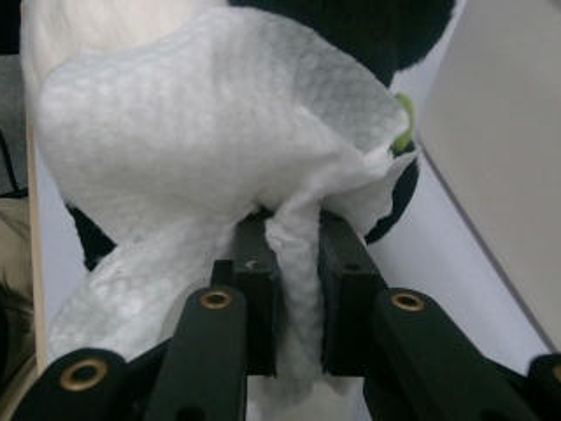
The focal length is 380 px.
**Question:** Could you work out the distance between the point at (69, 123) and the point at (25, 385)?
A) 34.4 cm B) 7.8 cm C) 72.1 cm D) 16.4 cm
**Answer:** A)

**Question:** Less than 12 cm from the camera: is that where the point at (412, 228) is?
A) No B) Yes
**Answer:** A)

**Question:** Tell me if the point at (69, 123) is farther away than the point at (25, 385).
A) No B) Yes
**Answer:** A)

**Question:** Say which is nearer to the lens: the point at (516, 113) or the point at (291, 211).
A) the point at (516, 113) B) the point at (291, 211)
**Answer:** B)

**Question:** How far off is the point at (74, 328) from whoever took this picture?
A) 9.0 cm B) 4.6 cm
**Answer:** A)

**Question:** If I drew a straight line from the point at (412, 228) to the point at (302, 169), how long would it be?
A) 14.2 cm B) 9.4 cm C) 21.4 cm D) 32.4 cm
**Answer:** C)

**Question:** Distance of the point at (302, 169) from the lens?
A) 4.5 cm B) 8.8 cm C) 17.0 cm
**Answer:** B)

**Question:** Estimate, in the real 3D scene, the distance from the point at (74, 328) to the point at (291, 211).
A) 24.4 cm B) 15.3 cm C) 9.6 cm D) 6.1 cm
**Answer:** D)

